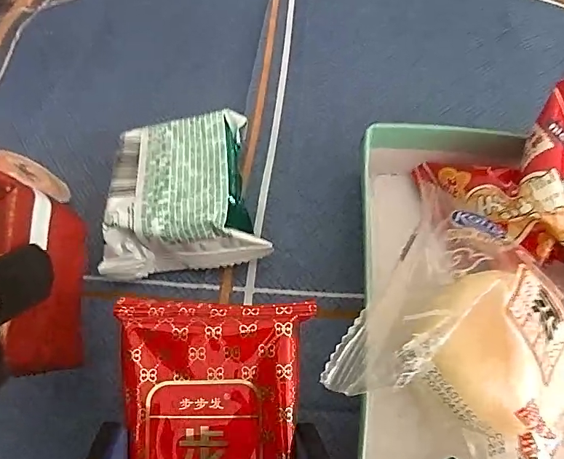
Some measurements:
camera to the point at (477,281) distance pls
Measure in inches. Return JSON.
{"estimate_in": 4.4}
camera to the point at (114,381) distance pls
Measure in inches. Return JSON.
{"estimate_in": 6.4}
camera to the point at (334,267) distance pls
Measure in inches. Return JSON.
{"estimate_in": 7.0}
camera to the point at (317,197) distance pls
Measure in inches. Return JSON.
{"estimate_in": 7.6}
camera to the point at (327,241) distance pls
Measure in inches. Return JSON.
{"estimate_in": 7.2}
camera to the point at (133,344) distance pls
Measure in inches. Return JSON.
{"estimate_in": 4.4}
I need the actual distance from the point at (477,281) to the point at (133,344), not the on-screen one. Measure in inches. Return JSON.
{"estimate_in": 3.7}
